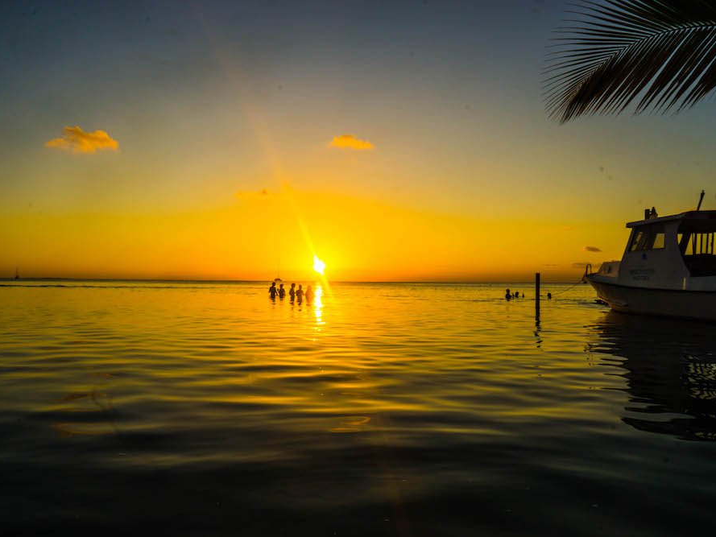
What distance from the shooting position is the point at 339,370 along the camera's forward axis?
11.7m

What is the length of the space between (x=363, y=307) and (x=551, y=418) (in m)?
35.8

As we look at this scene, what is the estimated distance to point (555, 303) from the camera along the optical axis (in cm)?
4993

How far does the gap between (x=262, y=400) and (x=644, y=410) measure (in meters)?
5.99

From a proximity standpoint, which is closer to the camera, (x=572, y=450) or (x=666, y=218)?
(x=572, y=450)

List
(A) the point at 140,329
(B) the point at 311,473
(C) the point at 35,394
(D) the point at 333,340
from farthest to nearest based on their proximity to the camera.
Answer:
(A) the point at 140,329 → (D) the point at 333,340 → (C) the point at 35,394 → (B) the point at 311,473

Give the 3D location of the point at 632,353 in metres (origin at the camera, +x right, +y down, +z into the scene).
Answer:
(7.99, 2.46, 14.98)

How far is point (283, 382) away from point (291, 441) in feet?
13.7

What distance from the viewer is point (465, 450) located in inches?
229

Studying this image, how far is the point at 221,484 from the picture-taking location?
4.69 metres

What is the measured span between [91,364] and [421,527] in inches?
433

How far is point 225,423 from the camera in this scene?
22.9 ft

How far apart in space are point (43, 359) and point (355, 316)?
2097 cm

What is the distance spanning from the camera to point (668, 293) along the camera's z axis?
936 inches

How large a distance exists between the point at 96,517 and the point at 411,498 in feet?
8.19

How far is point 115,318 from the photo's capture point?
91.0 ft

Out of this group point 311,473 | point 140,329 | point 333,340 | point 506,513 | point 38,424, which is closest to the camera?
point 506,513

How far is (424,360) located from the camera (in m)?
13.5

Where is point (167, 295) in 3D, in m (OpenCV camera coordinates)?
(-26.95, 3.78, 73.40)

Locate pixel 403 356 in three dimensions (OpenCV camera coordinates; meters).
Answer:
(1.24, 2.42, 14.24)

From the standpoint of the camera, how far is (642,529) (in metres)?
3.79

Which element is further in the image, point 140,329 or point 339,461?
point 140,329
